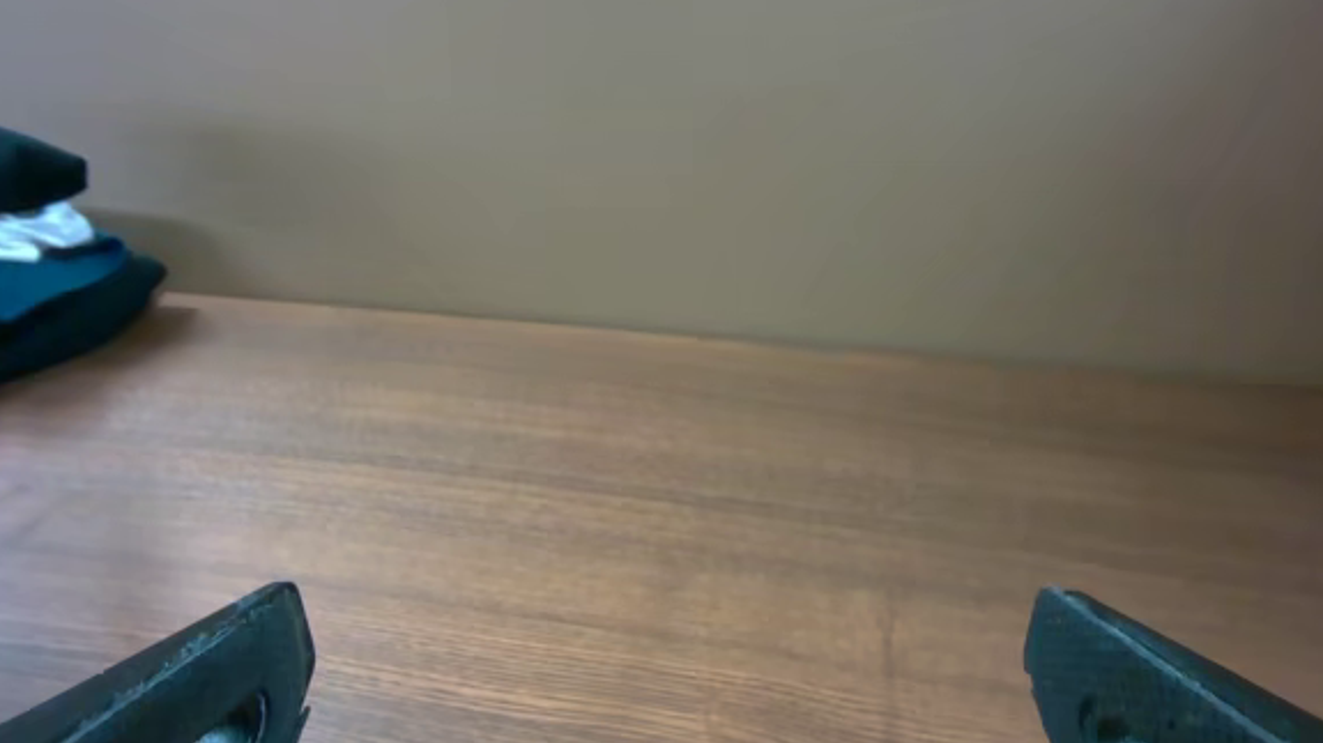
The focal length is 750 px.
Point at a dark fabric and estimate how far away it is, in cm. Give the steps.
Pixel: (86, 316)
Edges: (45, 305), (73, 354)
Size in pixels = sqrt((73 - 45)^2 + (354 - 305)^2) = 56 px
Real size ≈ 4.3 cm
Depth = focal length * real size / size in pixels = 750 * 4.3 / 56 = 57.6 cm
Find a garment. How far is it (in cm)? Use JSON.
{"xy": [14, 238], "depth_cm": 51.7}
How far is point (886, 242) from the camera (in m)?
0.588
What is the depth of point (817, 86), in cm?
54.2
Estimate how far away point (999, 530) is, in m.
0.418
